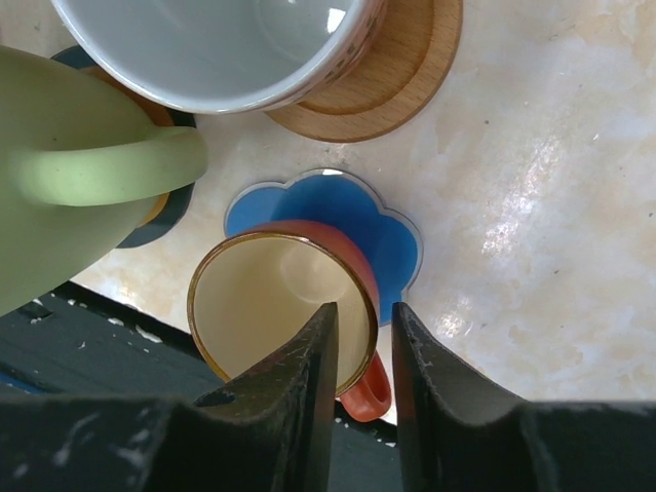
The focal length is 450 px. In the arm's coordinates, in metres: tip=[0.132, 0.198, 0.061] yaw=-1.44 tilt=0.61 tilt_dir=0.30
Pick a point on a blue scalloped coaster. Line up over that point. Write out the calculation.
Blue scalloped coaster: at (326, 197)
Where the gripper would land: (365, 311)
Gap right in the image ≈ -0.023 m
Gap up in the image ≈ 0.030 m
Image right, in the arm's axes = (cos(yaw), sin(yaw)) = (cos(-1.44), sin(-1.44)) = (0.130, -0.991)
Image up, in the arm's axes = (-sin(yaw), cos(yaw)) = (0.991, 0.130)
Move = gap right × image right + gap up × image up = -0.023 × (0.130, -0.991) + 0.030 × (0.991, 0.130) = (0.027, 0.027) m
Target = tip + move = (0.132, 0.198) + (0.027, 0.027) = (0.159, 0.225) m
Distance to move = √(0.027² + 0.027²) = 0.038 m
Lined up before moving (within 0.02 m)? 0.038 ≥ 0.02, so no
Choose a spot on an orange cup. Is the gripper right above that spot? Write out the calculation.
Orange cup: at (287, 267)
Where the gripper would land: (365, 311)
Gap right in the image ≈ -0.039 m
Gap up in the image ≈ 0.001 m
Image right, in the arm's axes = (cos(yaw), sin(yaw)) = (cos(-1.44), sin(-1.44)) = (0.130, -0.991)
Image up, in the arm's axes = (-sin(yaw), cos(yaw)) = (0.991, 0.130)
Move = gap right × image right + gap up × image up = -0.039 × (0.130, -0.991) + 0.001 × (0.991, 0.130) = (-0.004, 0.039) m
Target = tip + move = (0.132, 0.198) + (-0.004, 0.039) = (0.128, 0.237) m
Distance to move = √((-0.004)² + 0.039²) = 0.039 m
Lined up (within 0.02 m)? 0.039 ≥ 0.02, so no
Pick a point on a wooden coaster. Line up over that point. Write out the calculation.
Wooden coaster: at (369, 103)
Where the gripper would land: (365, 311)
Gap right in the image ≈ -0.004 m
Gap up in the image ≈ 0.068 m
Image right, in the arm's axes = (cos(yaw), sin(yaw)) = (cos(-1.44), sin(-1.44)) = (0.130, -0.991)
Image up, in the arm's axes = (-sin(yaw), cos(yaw)) = (0.991, 0.130)
Move = gap right × image right + gap up × image up = -0.004 × (0.130, -0.991) + 0.068 × (0.991, 0.130) = (0.067, 0.013) m
Target = tip + move = (0.132, 0.198) + (0.067, 0.013) = (0.199, 0.211) m
Distance to move = √(0.067² + 0.013²) = 0.068 m
Lined up before moving (within 0.02 m)? 0.068 ≥ 0.02, so no
